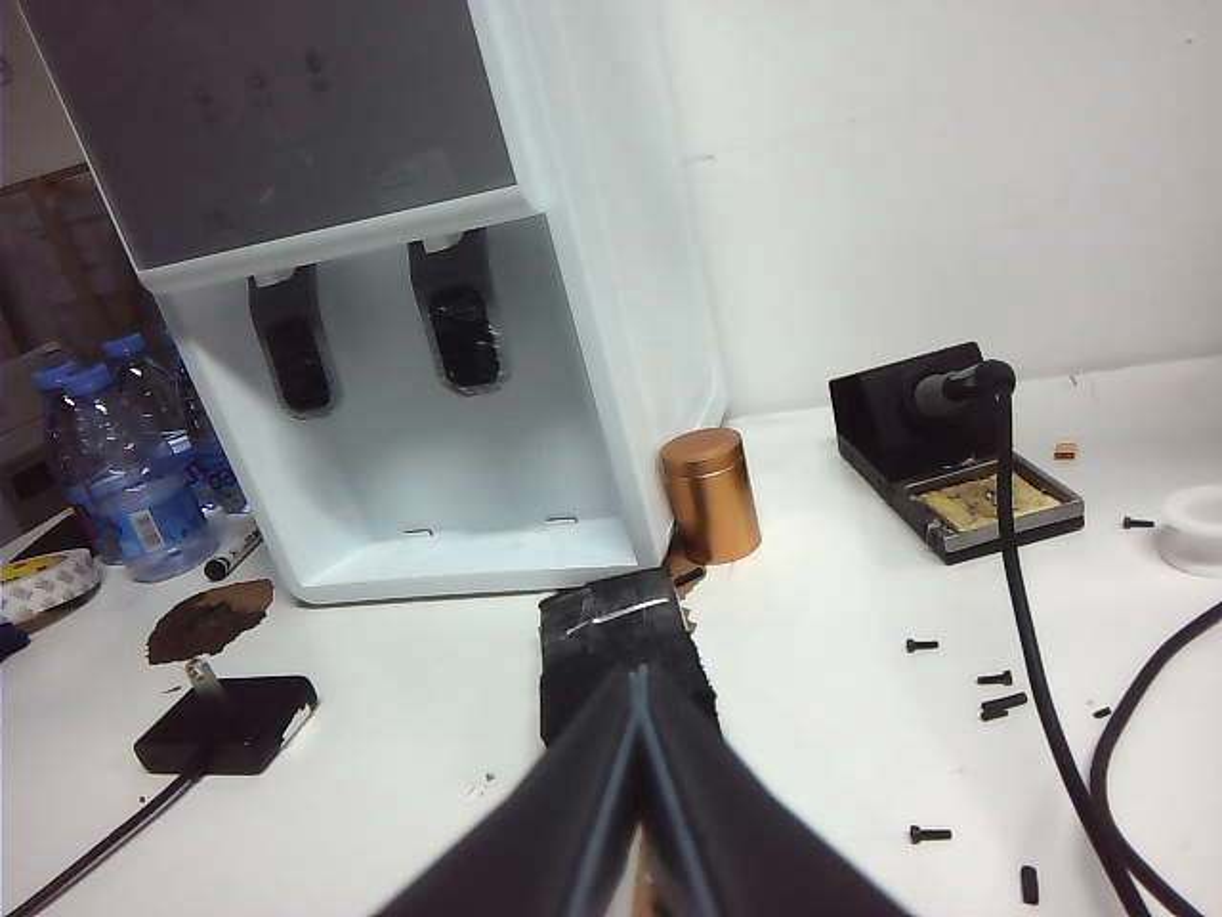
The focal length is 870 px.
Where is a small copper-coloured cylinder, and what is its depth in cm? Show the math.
Pixel: (707, 478)
Edges: (696, 430), (722, 561)
Size in pixels = sqrt((722 - 696)**2 + (561 - 430)**2) = 134 px
Physical size ~ 7.4 cm
Depth = focal length * physical size / size in pixels = 870 * 7.4 / 134 = 48.0 cm
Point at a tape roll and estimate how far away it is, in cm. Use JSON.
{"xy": [41, 583], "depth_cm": 62.0}
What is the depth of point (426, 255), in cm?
41.7
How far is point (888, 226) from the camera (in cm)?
59.2
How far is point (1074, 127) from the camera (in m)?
0.54
